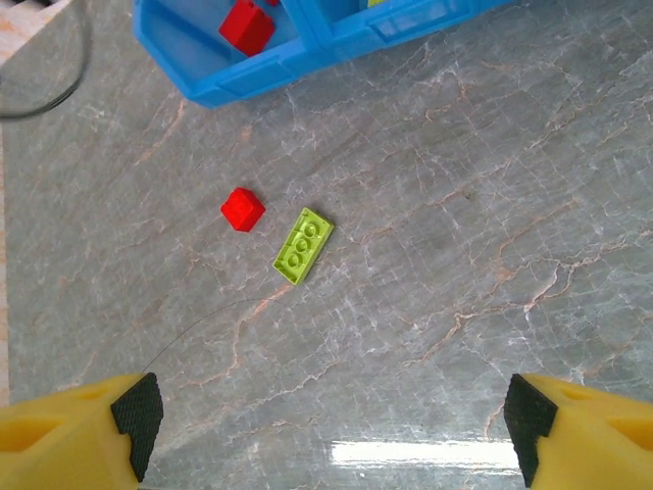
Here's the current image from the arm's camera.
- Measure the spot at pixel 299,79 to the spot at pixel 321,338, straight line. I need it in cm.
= 24.8
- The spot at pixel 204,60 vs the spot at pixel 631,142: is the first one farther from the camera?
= yes
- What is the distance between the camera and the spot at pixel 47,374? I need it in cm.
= 57.9
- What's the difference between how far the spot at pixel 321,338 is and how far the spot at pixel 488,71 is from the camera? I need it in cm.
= 5.5
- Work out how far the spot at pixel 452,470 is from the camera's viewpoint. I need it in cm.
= 29.4
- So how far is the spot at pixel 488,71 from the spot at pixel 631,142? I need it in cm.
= 10.9
